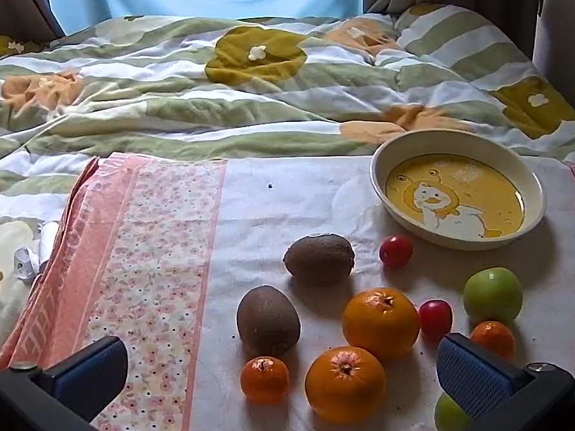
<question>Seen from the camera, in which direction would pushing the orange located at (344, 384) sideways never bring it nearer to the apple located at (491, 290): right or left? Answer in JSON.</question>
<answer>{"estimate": "left"}</answer>
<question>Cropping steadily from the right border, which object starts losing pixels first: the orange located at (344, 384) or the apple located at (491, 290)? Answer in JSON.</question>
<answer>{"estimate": "the apple"}</answer>
